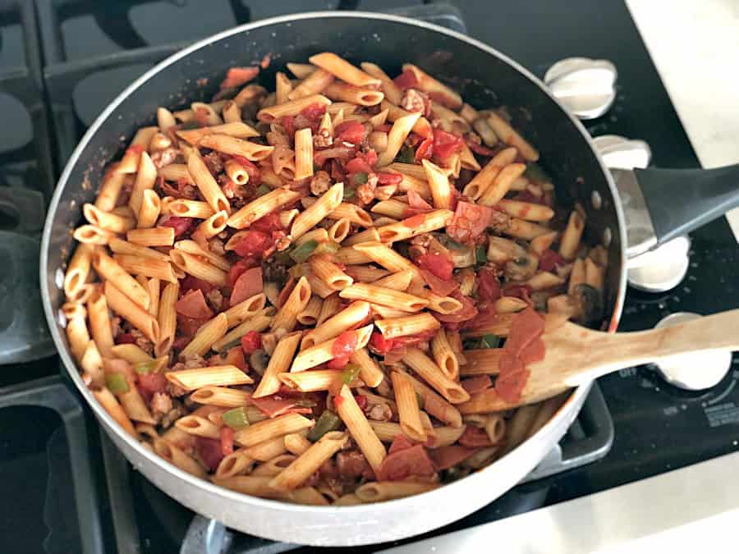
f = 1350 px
How much distance lies between the penne pasta located at <208, 377> and the surface at <727, 246>, point to point? -> Best guess: 31 cm.
the depth at the stove control knob located at <692, 363>? -> The depth is 73 cm.
How far back from the lens is the surface at <401, 452>? -> 69 cm from the camera.
For this image, determine the depth of the penne pasta located at <208, 377>. -> About 70 cm from the camera.
Please report the distance between the lens and the surface at <727, 246>. -> Approximately 78 cm.
please estimate depth for the surface at <228, 368> -> That's 71 cm.
